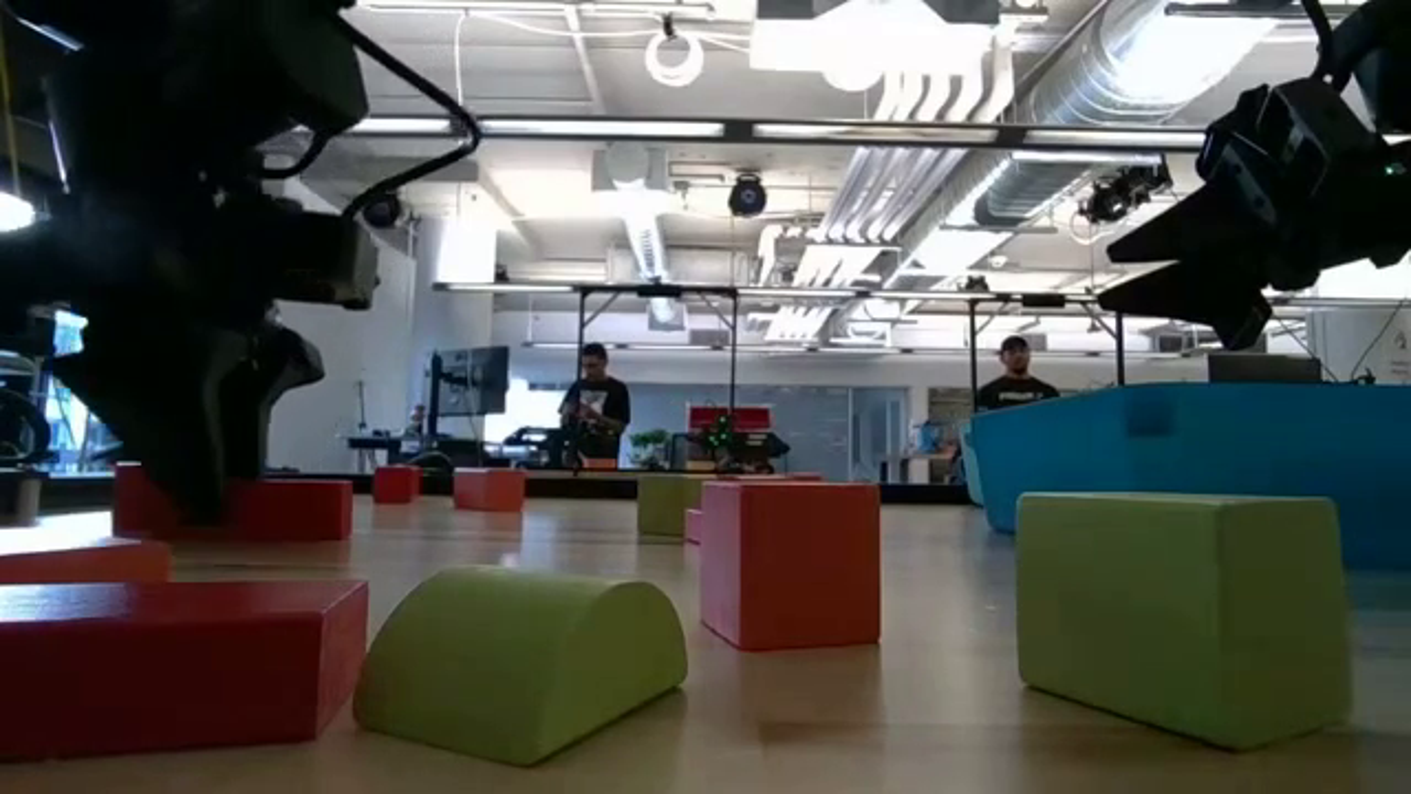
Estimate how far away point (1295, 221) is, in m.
0.368
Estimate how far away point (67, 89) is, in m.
0.300
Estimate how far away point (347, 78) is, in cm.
31.7
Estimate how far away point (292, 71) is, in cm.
28.8
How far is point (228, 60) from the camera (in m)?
0.285
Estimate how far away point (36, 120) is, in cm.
32.7
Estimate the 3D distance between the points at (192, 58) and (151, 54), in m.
0.020
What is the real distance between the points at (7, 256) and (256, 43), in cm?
11.8
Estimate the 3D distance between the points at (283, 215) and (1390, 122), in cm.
58.4
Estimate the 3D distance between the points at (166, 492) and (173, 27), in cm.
18.6
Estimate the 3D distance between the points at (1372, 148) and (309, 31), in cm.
46.7
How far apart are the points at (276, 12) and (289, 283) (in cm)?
11.0
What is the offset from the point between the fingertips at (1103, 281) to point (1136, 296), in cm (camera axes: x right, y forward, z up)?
2.8, 1.3, -0.8
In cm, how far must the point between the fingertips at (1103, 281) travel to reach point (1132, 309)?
3.2
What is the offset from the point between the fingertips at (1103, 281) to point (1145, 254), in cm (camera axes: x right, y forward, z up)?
0.4, -3.4, 0.9
